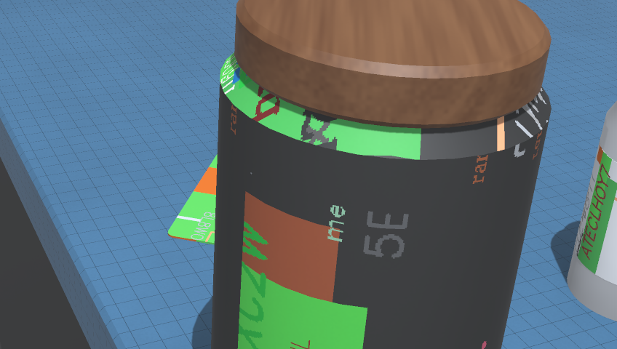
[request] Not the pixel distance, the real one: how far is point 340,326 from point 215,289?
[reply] About 4.7cm
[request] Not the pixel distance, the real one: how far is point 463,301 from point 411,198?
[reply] About 3.6cm
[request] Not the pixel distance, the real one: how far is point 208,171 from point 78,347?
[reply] About 39.5cm
